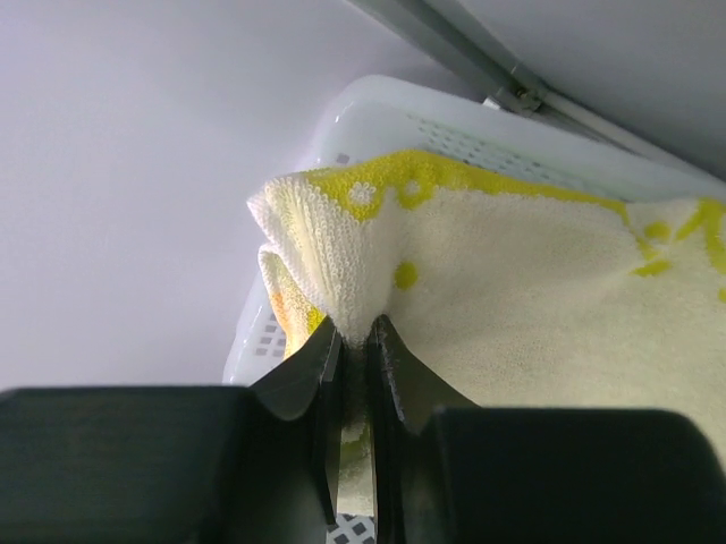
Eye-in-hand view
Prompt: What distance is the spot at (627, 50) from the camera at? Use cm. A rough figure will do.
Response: The distance between the lens and the spot at (627, 50) is 18 centimetres.

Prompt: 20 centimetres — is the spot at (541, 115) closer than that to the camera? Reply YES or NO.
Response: NO

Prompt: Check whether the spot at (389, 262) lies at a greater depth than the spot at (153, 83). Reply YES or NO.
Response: NO

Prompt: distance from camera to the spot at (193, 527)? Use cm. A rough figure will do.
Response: Along the camera's viewing axis, the spot at (193, 527) is 3 centimetres out.

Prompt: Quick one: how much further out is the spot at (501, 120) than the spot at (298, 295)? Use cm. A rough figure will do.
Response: From the viewpoint, the spot at (501, 120) is farther than the spot at (298, 295) by approximately 6 centimetres.

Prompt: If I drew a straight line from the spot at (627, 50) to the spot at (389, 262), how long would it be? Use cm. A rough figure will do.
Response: The 3D distance between the spot at (627, 50) and the spot at (389, 262) comes to 14 centimetres.

